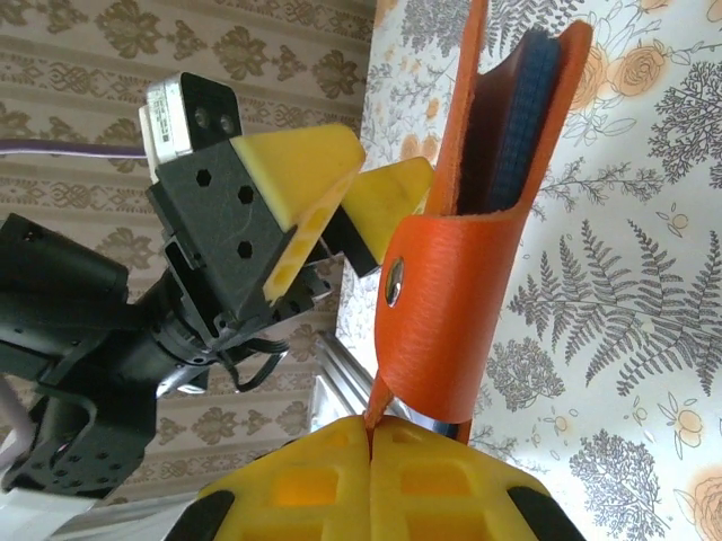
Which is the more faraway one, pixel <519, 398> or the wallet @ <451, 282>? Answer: pixel <519, 398>
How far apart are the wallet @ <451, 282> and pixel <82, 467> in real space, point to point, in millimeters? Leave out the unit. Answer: 272
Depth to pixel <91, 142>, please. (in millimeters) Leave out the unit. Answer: 551
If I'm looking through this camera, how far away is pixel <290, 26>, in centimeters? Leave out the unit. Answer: 60.8
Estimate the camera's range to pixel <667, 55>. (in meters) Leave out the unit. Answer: 0.231
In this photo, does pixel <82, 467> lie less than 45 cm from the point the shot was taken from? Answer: Yes.
